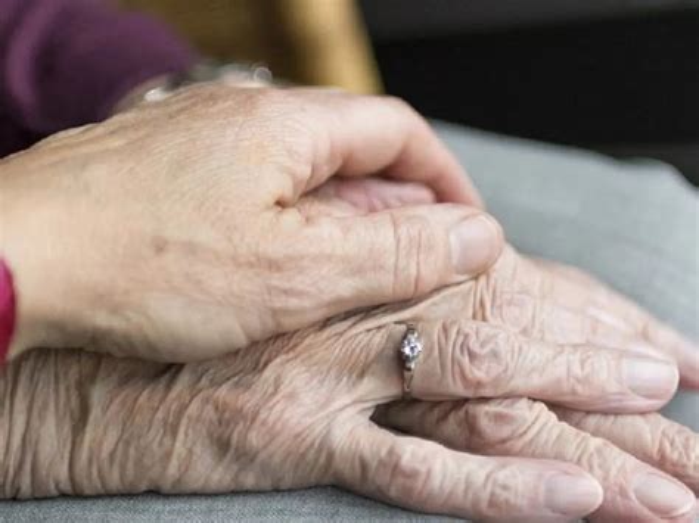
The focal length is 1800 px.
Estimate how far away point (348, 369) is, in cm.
43.9
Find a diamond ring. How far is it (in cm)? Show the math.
Pixel: (409, 357)
Edge pixels: (406, 398), (412, 324)
Span in pixels = √((412 - 406)² + (398 - 324)²) = 74 px
Physical span ≈ 1.8 cm
Depth = focal length · physical span / span in pixels = 1800 · 1.8 / 74 = 43.8 cm
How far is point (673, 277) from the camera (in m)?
0.529
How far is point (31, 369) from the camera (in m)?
0.440
